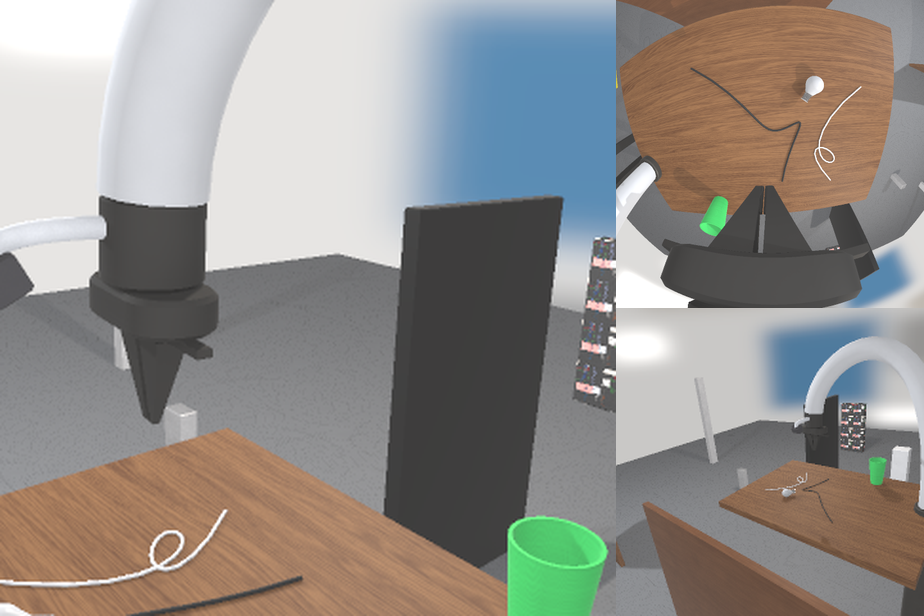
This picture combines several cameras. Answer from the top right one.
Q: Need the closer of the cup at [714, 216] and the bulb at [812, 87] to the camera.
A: bulb
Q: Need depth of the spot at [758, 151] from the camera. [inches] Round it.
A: 13
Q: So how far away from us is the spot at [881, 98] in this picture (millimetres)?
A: 254
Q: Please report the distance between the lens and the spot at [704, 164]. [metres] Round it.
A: 0.34
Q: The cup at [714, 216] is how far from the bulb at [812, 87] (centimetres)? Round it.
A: 36
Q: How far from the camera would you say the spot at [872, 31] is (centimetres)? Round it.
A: 18
